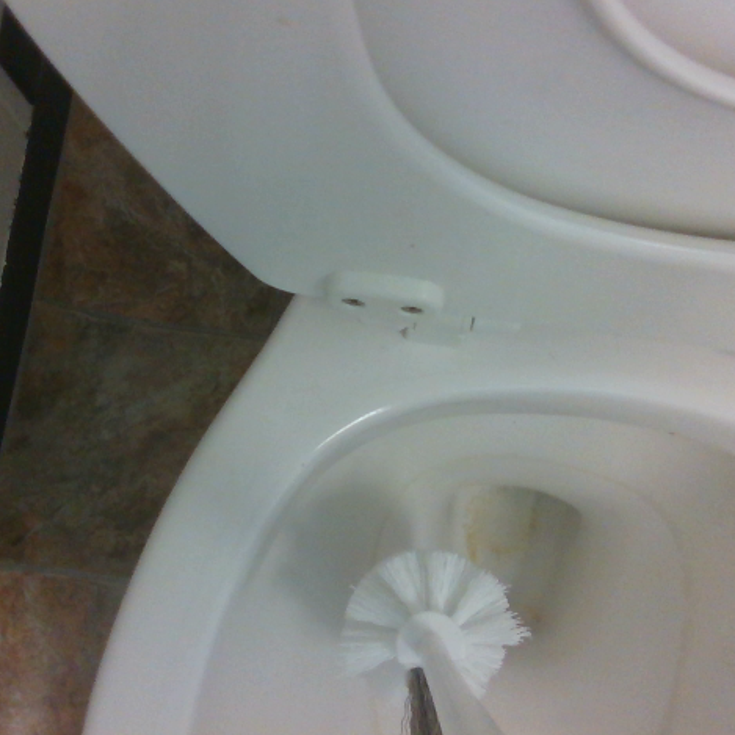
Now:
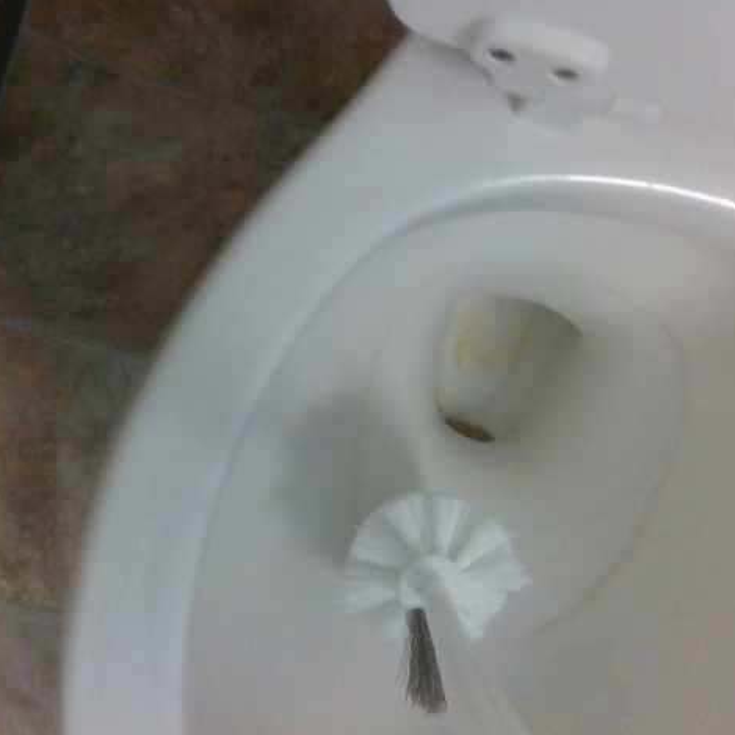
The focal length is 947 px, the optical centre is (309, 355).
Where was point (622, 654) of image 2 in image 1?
out of view
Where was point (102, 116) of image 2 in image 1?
[116, 367]
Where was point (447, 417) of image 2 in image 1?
hidden
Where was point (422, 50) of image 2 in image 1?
[308, 299]
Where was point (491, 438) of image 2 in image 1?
hidden
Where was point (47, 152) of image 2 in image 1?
[70, 408]
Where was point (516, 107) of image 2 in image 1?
[403, 332]
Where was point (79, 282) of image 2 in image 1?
[110, 523]
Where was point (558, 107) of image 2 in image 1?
[435, 329]
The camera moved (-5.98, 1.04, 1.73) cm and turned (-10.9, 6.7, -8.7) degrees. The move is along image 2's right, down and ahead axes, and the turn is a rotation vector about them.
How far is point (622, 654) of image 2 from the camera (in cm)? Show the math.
Match in image 1: out of view, so can't triangulate
Estimated depth ≈ 43.3 cm
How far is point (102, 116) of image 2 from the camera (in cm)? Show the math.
Match in image 1: (116, 367)
Lens distortion: small
Corrected for the turn = (116, 367) rotated by (10.9, -6.7, 8.7) degrees = (7, 143)
Shift in x = 7 − 102 = -95 px
Pixels from centre = 7 − 309 = -302 px
Depth = (focal length × move right − pixels from centre × move ahead) / shift = (947 × (-5.98) − (-302) × 1.73) / (-95) = (-5663.06 − (-522.46)) / (-95) = -5140.6 / (-95) = 54.1 cm
